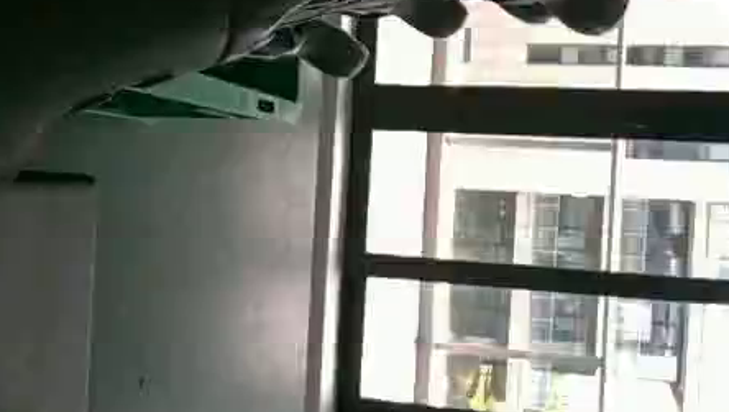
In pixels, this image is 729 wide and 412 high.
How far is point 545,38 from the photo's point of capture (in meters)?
2.151

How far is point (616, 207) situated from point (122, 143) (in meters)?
1.824

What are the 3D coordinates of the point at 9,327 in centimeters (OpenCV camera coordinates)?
(-16.2, 5.6, 34.7)

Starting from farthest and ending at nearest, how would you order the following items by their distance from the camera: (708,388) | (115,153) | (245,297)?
(708,388) > (245,297) > (115,153)

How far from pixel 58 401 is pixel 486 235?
1.863m

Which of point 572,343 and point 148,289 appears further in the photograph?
point 572,343

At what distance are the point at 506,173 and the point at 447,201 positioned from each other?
20.7cm

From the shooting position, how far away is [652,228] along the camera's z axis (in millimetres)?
1986

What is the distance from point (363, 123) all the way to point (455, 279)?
598 millimetres

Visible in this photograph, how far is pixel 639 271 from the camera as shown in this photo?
6.518ft

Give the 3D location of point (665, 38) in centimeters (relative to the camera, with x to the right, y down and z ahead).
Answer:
(90.8, -50.6, 201.3)

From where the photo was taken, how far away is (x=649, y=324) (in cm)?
196.1

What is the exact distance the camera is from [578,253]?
6.751 feet

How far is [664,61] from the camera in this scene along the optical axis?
2.013 meters

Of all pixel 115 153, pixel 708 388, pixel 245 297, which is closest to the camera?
pixel 115 153

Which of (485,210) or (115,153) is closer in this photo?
(115,153)

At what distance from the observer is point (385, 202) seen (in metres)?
2.292

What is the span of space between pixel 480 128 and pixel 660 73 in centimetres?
57.5

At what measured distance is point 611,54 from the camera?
2.073 metres

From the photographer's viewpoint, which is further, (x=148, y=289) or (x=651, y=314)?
(x=651, y=314)

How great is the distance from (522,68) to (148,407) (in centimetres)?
188.7

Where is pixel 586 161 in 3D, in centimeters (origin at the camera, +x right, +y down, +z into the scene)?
(68.0, -13.5, 207.9)

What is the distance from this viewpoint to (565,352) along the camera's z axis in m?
2.048
